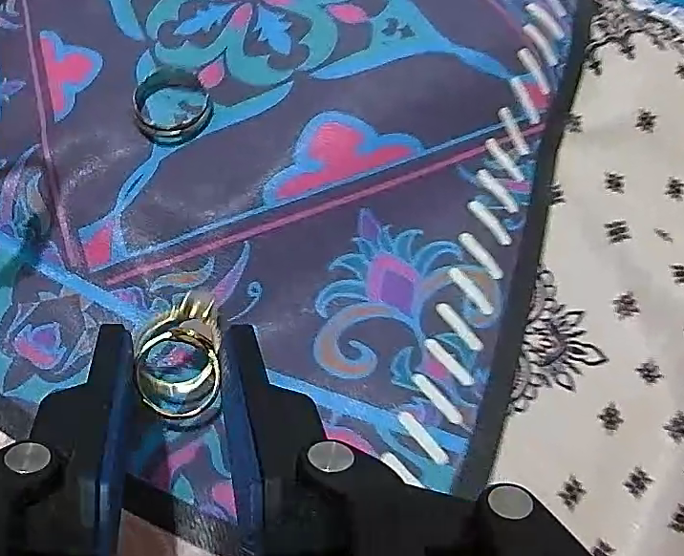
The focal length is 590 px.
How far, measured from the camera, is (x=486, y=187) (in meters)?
0.158

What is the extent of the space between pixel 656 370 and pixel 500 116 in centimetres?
8.2

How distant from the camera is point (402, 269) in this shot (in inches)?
5.68

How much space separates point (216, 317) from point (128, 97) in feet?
0.237

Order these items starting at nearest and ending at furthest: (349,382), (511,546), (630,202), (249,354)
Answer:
(511,546), (249,354), (349,382), (630,202)

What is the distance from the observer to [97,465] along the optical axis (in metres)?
0.075

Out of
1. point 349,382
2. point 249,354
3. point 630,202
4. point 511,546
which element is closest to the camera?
point 511,546

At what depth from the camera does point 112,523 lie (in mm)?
73

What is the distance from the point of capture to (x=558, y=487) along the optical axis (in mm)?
122

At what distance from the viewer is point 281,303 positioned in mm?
137

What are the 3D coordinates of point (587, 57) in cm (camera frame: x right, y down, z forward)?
(8.3, -6.5, 17.0)

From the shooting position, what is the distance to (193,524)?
0.364 feet

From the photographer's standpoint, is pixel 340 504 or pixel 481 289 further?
pixel 481 289

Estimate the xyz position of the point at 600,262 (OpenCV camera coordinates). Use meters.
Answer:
(0.072, -0.002, 0.151)

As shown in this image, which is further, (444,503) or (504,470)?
(504,470)

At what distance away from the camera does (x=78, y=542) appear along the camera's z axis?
2.53 inches

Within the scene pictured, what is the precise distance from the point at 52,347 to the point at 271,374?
5.1 cm

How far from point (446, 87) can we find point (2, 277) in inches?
5.05

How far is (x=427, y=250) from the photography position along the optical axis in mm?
148

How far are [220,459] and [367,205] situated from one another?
0.231 ft

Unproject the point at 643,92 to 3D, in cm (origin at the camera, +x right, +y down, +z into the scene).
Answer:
(10.1, -5.3, 16.7)

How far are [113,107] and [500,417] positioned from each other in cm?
12.9
